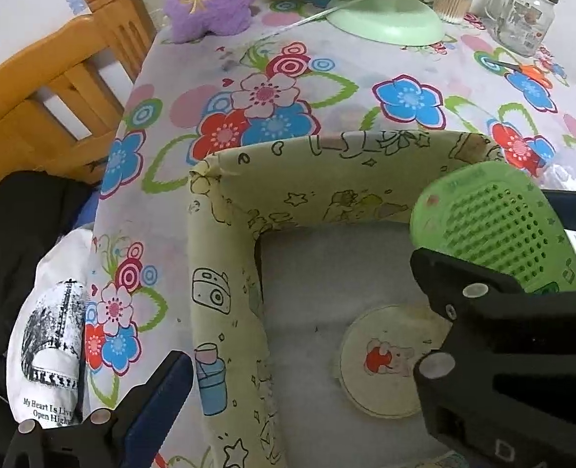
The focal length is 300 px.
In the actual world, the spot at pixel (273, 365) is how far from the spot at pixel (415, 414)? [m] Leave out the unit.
0.102
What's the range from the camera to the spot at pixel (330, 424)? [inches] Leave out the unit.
6.4
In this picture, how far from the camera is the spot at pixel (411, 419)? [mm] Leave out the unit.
157
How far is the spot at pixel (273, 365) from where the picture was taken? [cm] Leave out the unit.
18.2
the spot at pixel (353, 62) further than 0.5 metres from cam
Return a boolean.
False
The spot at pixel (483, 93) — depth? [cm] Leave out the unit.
27.3
